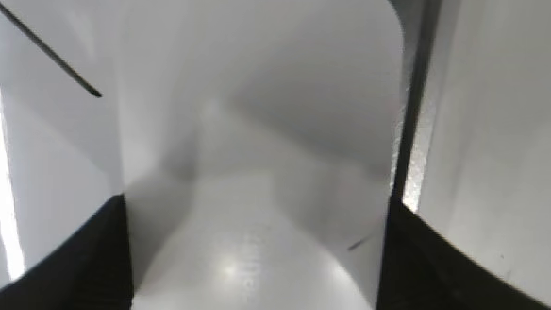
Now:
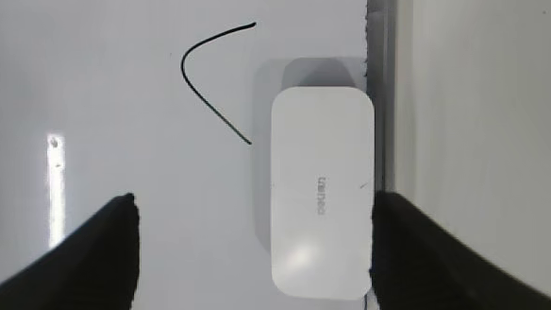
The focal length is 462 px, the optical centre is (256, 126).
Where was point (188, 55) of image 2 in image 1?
out of view
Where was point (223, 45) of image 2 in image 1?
out of view
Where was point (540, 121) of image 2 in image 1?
out of view
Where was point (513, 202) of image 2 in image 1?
out of view
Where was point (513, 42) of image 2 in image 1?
out of view
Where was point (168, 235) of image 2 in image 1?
out of view
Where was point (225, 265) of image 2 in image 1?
hidden
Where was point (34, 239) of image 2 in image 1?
out of view
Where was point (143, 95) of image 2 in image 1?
out of view
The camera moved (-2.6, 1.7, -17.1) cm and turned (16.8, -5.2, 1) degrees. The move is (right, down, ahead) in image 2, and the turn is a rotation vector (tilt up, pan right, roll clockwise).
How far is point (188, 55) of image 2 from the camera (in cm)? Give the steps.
Match in image 1: out of view, so can't triangulate
Depth ~ 31.3 cm
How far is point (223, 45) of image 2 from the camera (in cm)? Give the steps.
Match in image 1: out of view, so can't triangulate
Depth ~ 30.9 cm
